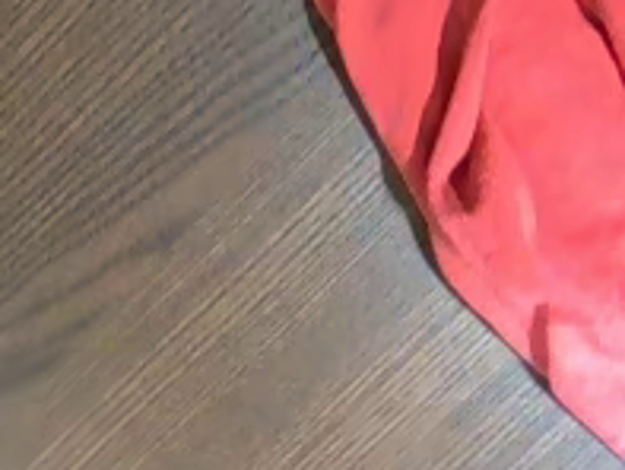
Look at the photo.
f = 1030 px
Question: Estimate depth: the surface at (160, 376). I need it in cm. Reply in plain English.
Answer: The range from the camera to the surface at (160, 376) is 29.7cm.

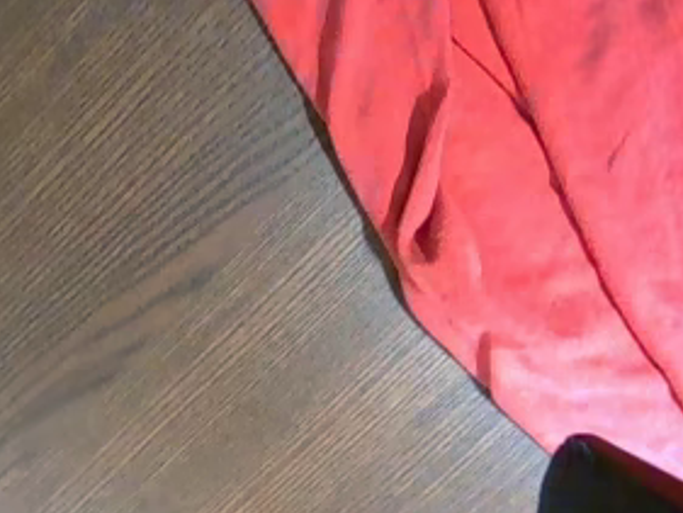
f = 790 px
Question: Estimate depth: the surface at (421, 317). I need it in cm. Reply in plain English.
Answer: The range from the camera to the surface at (421, 317) is 30.4cm.

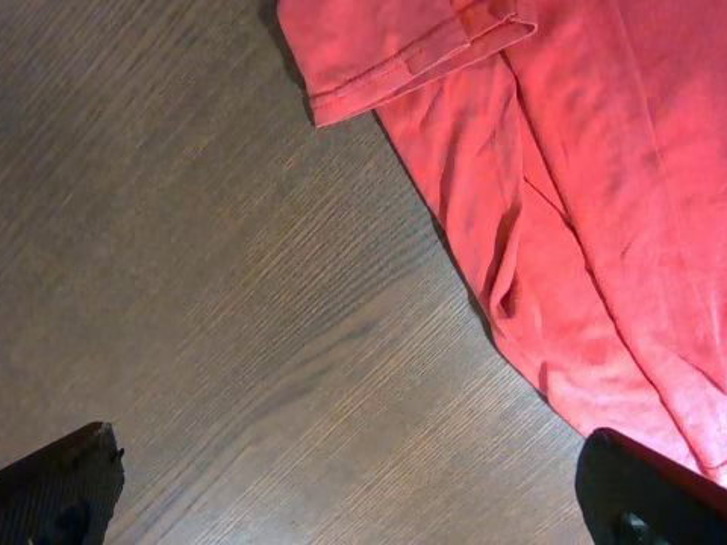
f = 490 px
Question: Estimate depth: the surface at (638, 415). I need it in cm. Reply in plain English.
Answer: The range from the camera to the surface at (638, 415) is 30.8cm.

